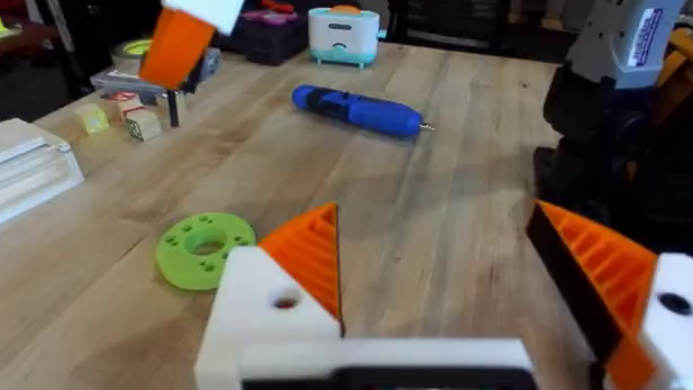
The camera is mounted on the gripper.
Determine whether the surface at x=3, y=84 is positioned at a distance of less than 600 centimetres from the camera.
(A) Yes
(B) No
(A) Yes
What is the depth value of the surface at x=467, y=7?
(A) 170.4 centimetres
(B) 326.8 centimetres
(A) 170.4 centimetres
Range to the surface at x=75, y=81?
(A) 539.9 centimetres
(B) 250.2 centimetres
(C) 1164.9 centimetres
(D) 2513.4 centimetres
(B) 250.2 centimetres
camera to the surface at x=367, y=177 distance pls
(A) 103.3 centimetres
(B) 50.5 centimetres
(B) 50.5 centimetres
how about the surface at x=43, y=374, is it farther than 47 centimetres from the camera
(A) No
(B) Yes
(A) No
